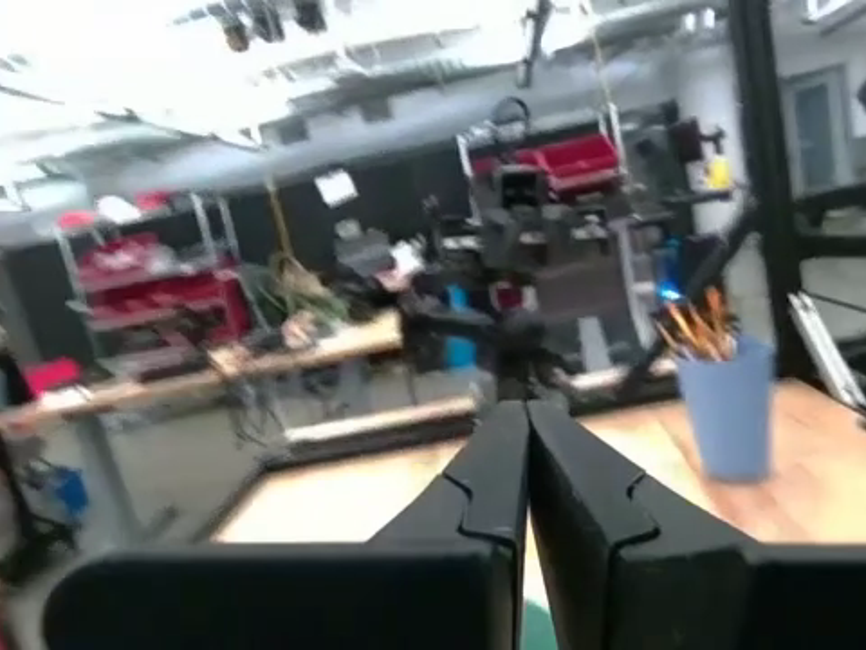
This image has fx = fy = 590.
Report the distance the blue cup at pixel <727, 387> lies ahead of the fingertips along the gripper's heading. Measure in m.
roughly 0.362 meters

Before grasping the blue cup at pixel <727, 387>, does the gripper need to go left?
nope

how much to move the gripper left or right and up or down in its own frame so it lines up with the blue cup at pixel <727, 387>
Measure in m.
right by 0.209 meters; down by 0.163 meters

